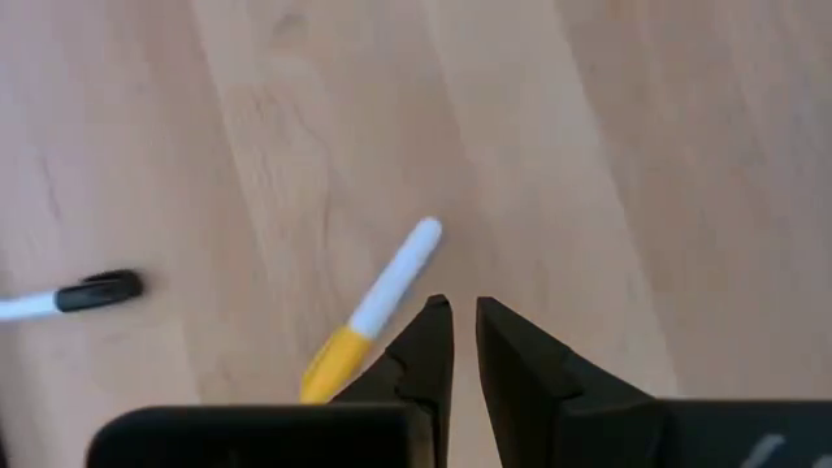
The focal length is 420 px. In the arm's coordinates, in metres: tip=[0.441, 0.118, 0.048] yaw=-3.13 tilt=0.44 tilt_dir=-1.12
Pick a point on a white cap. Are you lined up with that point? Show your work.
White cap: pixel (373, 302)
Spot straight below the gripper: (474, 293)
Offset right in the image ≈ -0.040 m
Offset up in the image ≈ -0.004 m
Image right, in the arm's axes = (cos(yaw), sin(yaw)) = (cos(-3.13), sin(-3.13)) = (-1.000, -0.012)
Image up, in the arm's axes = (-sin(yaw), cos(yaw)) = (0.012, -1.000)
Move = offset right × image right + offset up × image up = -0.040 × (-1.000, -0.012) + (-0.004) × (0.012, -1.000) = (0.040, 0.004) m
Goal = tip + move = (0.441, 0.118) + (0.040, 0.004) = (0.481, 0.122) m
Distance to move = √(0.040² + 0.004²) = 0.040 m
Lined up (within 0.02 m)? 0.040 ≥ 0.02, so no
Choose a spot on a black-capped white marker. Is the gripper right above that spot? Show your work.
Black-capped white marker: pixel (76, 295)
Spot straight below the gripper: (474, 293)
Offset right in the image ≈ -0.179 m
Offset up in the image ≈ -0.003 m
Image right, in the arm's axes = (cos(yaw), sin(yaw)) = (cos(-3.13), sin(-3.13)) = (-1.000, -0.012)
Image up, in the arm's axes = (-sin(yaw), cos(yaw)) = (0.012, -1.000)
Move = offset right × image right + offset up × image up = -0.179 × (-1.000, -0.012) + (-0.003) × (0.012, -1.000) = (0.179, 0.005) m
Goal = tip + move = (0.441, 0.118) + (0.179, 0.005) = (0.620, 0.123) m
Distance to move = √(0.179² + 0.005²) = 0.179 m
Lined up (within 0.02 m)? 0.179 ≥ 0.02, so no
